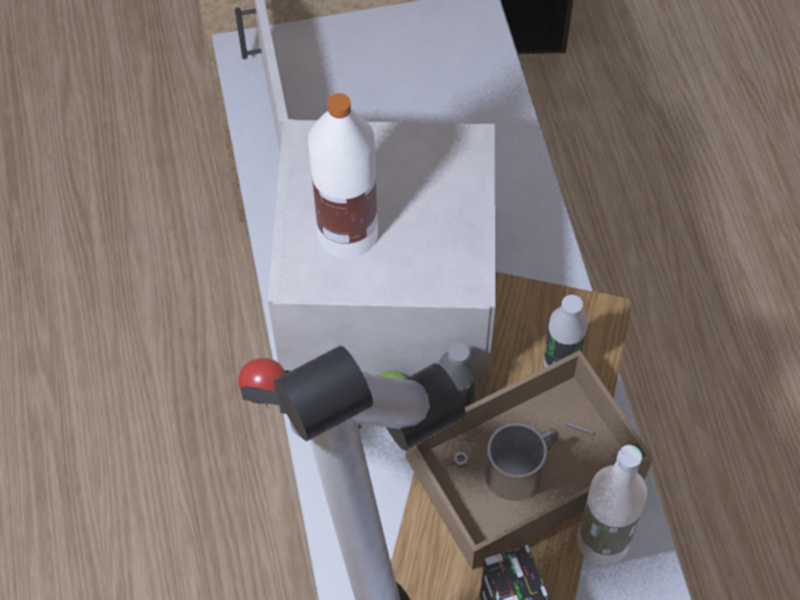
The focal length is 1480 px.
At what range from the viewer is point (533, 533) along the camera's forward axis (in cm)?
215.3

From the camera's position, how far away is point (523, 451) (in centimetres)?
222.9

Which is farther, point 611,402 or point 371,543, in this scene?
point 611,402

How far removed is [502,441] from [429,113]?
2.127 ft

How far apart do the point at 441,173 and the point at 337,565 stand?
23.54 inches

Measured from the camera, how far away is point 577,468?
221.9 centimetres

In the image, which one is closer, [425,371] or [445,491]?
[425,371]

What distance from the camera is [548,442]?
2205 mm

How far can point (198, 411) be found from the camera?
2.95 meters

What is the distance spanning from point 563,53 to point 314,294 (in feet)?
4.87

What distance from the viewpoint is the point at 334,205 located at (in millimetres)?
2027

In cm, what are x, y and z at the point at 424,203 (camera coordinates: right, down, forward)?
(3.6, -14.3, 219.2)

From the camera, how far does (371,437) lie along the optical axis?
7.382ft

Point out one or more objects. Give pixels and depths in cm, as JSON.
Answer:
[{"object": "bottle", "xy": [613, 509], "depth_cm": 197.9}]

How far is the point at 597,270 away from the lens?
310.7cm

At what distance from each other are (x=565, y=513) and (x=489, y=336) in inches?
11.02

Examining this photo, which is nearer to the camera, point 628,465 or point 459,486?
point 628,465

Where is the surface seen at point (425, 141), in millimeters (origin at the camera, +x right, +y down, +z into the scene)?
(39, -240, 2248)
